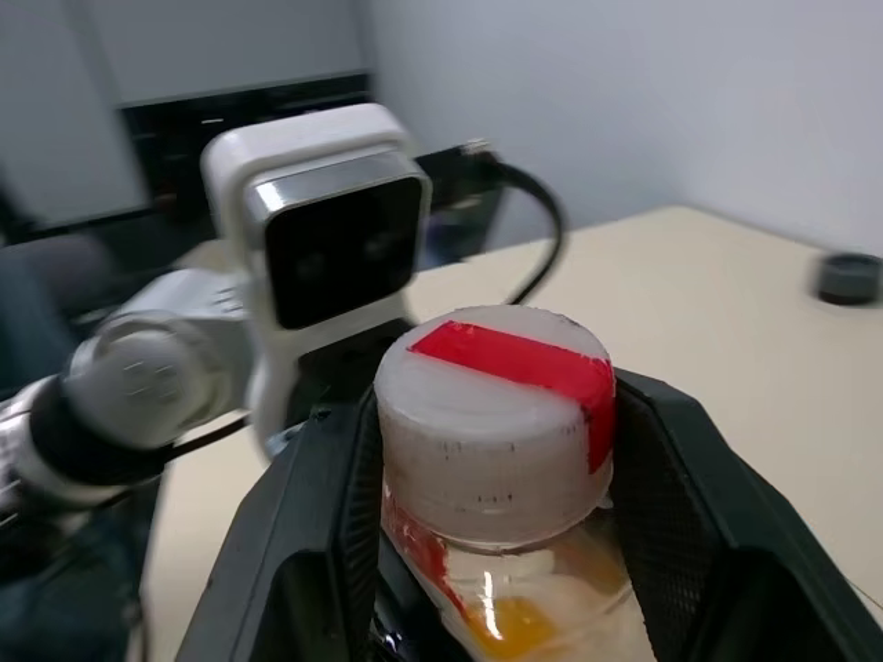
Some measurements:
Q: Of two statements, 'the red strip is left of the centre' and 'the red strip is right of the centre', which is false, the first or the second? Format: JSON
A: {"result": "the first"}
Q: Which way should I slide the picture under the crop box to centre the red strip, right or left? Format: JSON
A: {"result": "left"}
